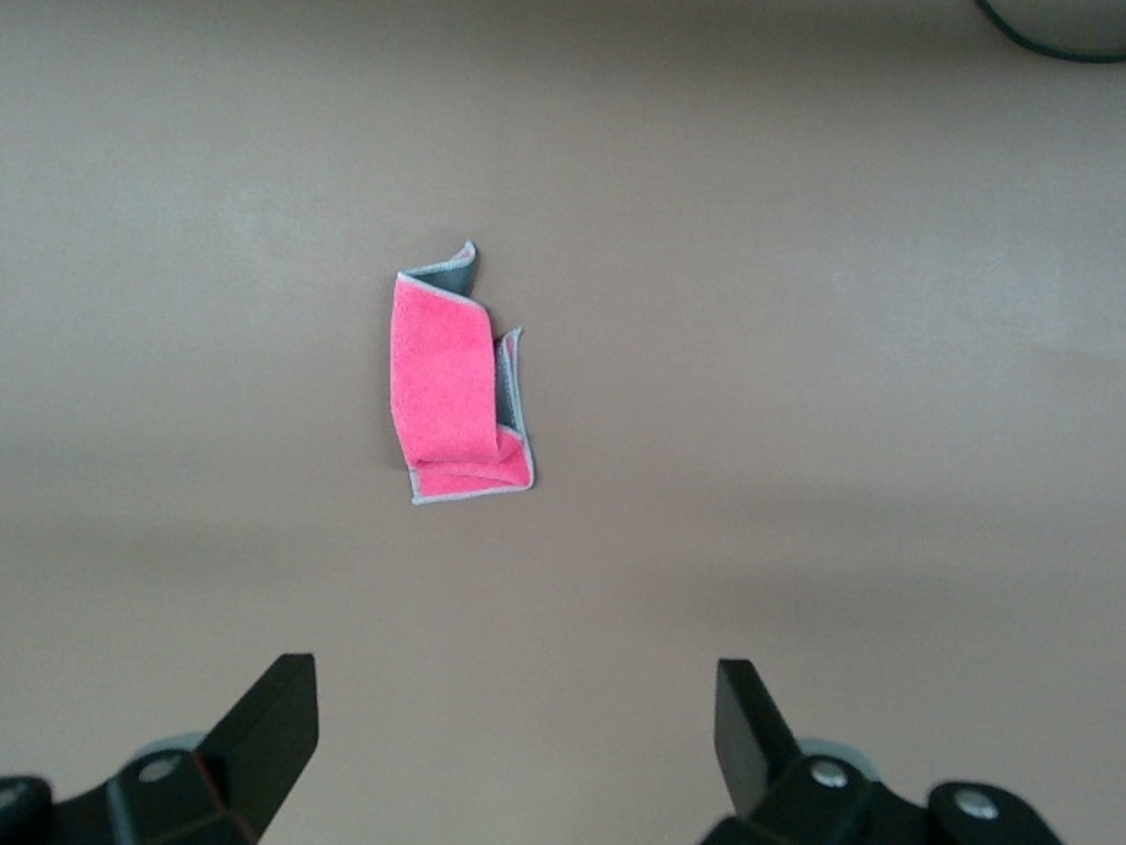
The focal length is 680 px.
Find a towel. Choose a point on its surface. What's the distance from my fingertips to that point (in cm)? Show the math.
Where the fingertips would meet: pixel (522, 673), depth ~ 16.4 cm
Towel: pixel (458, 402), depth ~ 53.7 cm
Forward = object depth - fingertip depth = 53.7 - 16.4 = 37.3 cm
Right of the fingertips ~ -7.5 cm
Down from the fingertips ~ -7.8 cm
Total distance = sqrt(forward**2 + right**2 + down**2) = sqrt(37.3**2 + (-7.5)**2 + (-7.8)**2) = 38.8 cm
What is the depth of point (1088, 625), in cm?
59.2
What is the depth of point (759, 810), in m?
0.098
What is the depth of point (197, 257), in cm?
55.2
